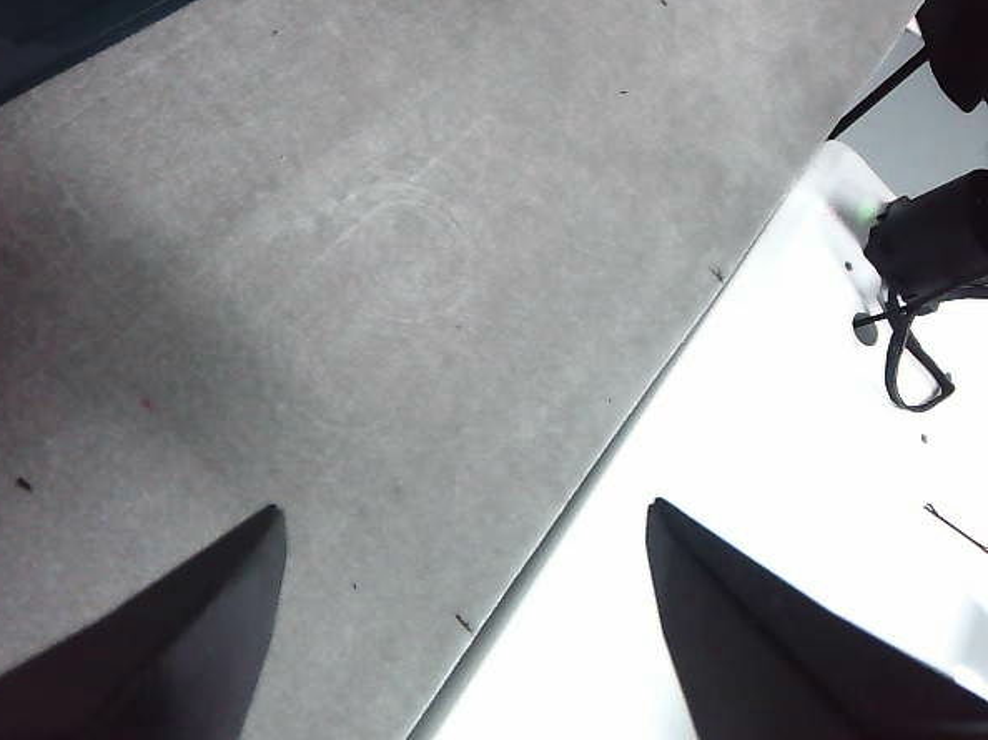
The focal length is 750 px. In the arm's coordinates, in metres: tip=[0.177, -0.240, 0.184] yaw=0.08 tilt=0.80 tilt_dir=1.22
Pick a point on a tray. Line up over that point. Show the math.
Tray: pixel (25, 7)
Spot straight below the gripper: (288, 576)
Gap right in the picture ≈ -0.112 m
Gap up in the picture ≈ 0.194 m
Picture right, in the arm's axes = (cos(yaw), sin(yaw)) = (cos(0.08), sin(0.08)) = (0.997, 0.080)
Picture up, in the arm's axes = (-sin(yaw), cos(yaw)) = (-0.080, 0.997)
Move = gap right * picture right + gap up * picture up = -0.112 * (0.997, 0.080) + 0.194 * (-0.080, 0.997) = (-0.127, 0.184) m
New position = tip + move = (0.177, -0.240) + (-0.127, 0.184) = (0.050, -0.056) m
Length of the move = sqrt((-0.127)^2 + 0.184^2) = 0.224 m
Already lined up (within 0.02 m)? 0.224 >= 0.02, so no
